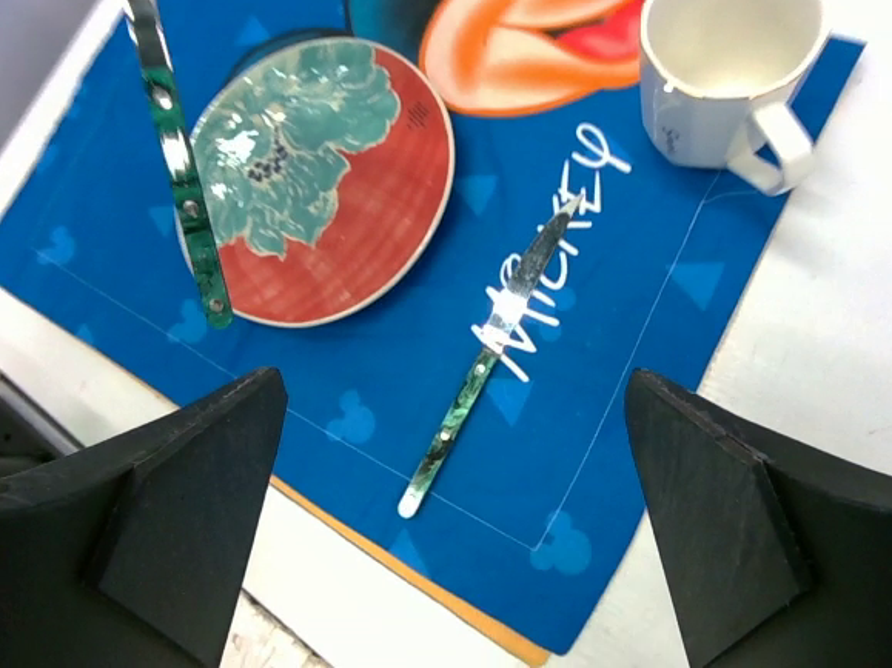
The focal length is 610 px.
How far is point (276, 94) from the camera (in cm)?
46.4
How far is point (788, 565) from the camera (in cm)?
7.5
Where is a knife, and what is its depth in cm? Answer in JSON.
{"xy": [495, 345], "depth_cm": 39.1}
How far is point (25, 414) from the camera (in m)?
0.48
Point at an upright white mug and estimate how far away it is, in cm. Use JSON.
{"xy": [726, 60], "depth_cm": 33.9}
